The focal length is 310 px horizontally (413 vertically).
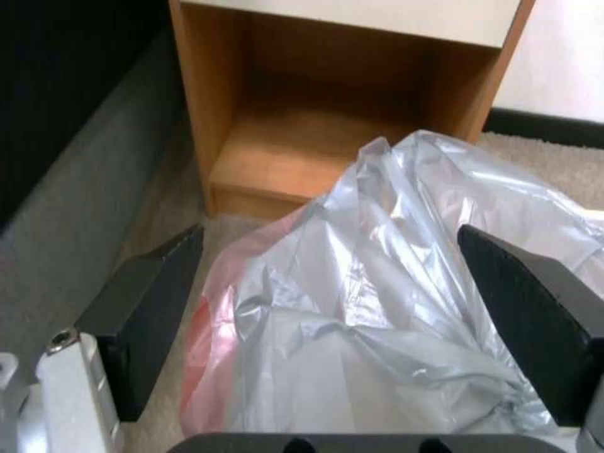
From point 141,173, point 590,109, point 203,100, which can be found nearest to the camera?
point 203,100

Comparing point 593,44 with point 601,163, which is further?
point 601,163

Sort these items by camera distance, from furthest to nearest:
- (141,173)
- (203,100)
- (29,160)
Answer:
(141,173) > (203,100) > (29,160)

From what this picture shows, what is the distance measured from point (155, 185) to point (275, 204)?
0.251 metres

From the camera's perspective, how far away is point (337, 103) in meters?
0.617

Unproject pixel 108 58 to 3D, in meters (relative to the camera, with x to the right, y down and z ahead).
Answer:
(-0.237, -0.154, 0.373)

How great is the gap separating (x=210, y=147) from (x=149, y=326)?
43.7cm

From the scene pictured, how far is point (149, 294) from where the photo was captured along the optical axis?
0.271 feet

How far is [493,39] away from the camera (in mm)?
314

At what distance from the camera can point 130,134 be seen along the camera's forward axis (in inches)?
19.55

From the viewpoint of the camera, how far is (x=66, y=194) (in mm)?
361

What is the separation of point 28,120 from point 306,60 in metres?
0.496

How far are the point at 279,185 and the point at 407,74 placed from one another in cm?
34.0

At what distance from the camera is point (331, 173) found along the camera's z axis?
51.6 centimetres

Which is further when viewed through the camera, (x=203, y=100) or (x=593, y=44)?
(x=593, y=44)

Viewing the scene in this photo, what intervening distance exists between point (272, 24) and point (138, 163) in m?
0.331

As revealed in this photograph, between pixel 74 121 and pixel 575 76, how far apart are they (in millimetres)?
871

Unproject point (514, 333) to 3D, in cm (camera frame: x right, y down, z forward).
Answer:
(6.4, 2.4, 9.0)

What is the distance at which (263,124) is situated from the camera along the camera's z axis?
0.569m

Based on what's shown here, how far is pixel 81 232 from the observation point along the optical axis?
1.305ft

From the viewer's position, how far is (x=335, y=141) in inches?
22.00

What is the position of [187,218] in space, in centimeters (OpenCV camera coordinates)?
(-20.5, -1.0, 55.3)

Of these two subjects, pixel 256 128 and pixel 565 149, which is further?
pixel 565 149
